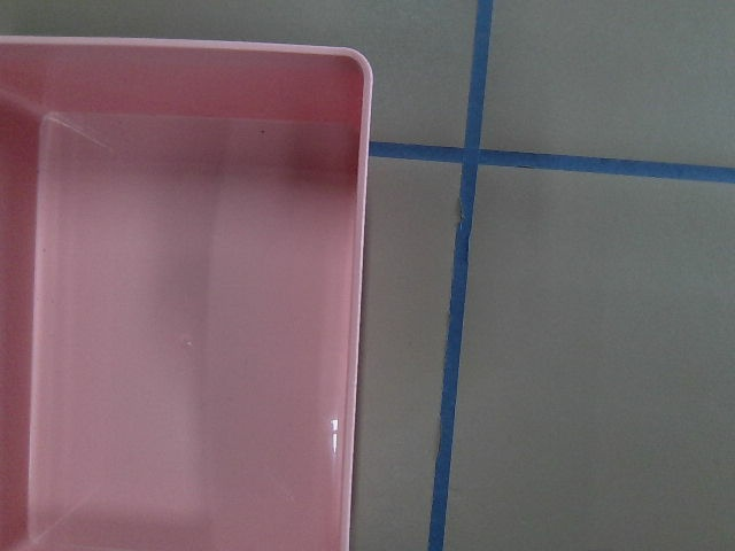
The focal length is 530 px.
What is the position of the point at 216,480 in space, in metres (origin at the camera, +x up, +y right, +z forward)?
(-0.143, -0.105, 0.367)

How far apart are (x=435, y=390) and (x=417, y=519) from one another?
0.090 m

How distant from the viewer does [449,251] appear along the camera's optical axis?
0.361 m

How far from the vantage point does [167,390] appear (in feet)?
1.204

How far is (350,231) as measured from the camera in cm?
36.0

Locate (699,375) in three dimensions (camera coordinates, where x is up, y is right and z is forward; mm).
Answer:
(-69, 223, 356)

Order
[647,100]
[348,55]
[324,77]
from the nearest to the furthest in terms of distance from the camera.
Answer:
[348,55], [324,77], [647,100]

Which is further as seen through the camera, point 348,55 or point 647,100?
point 647,100

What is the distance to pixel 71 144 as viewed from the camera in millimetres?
364

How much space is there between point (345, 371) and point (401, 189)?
13.0cm

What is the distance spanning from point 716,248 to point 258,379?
320 mm

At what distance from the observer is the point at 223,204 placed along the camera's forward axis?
0.362 meters

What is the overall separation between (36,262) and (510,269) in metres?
0.326

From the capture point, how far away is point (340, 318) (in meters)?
0.361

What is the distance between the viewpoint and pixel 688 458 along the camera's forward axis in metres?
0.358

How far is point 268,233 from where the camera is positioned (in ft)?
1.187

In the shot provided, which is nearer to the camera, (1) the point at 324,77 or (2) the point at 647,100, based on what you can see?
(1) the point at 324,77

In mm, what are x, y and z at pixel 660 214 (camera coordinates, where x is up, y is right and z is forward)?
(40, 195, 355)

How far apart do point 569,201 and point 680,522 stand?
0.231 metres

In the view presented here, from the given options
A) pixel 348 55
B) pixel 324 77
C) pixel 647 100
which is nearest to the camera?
pixel 348 55

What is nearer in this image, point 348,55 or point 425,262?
point 348,55

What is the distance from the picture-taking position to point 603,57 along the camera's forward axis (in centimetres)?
35.4

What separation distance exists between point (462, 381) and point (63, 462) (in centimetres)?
28.3
